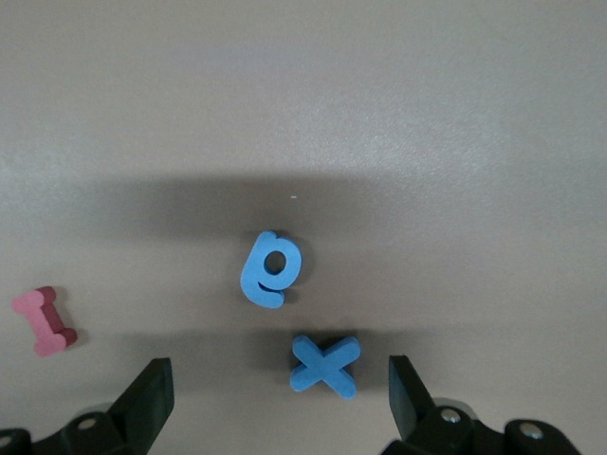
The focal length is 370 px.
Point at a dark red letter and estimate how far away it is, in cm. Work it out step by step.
Pixel: (44, 321)
Edges: (29, 292), (59, 351)
Size in pixels = √((59 − 29)² + (351 − 292)²) = 66 px
Physical size ≈ 3.2 cm
Distance from the camera = focal length × physical size / size in pixels = 370 × 3.2 / 66 = 17.9 cm
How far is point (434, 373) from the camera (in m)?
0.17
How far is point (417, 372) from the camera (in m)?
0.18
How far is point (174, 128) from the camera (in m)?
0.17
